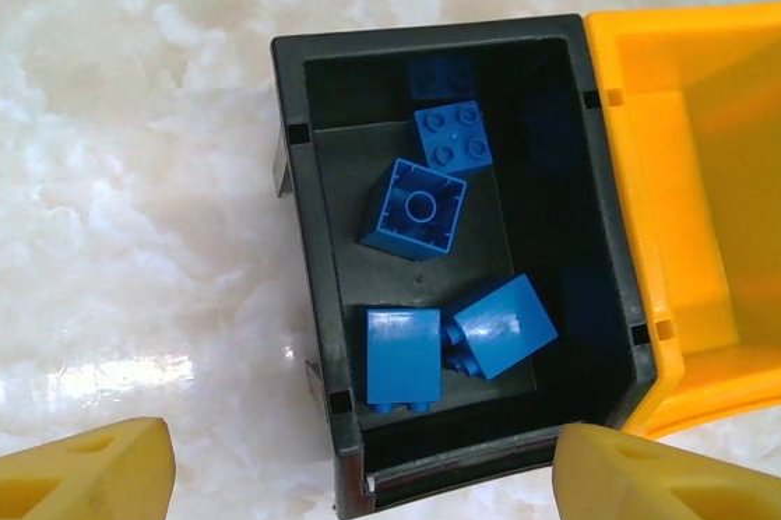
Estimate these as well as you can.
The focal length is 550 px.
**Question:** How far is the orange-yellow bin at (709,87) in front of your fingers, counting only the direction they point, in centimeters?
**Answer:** 22.6 centimeters

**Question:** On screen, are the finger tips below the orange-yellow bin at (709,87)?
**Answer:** yes

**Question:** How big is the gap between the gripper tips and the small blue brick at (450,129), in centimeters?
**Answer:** 18.9 centimeters

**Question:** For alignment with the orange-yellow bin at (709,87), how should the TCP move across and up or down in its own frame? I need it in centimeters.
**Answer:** 18.1 centimeters right / 2.3 centimeters up

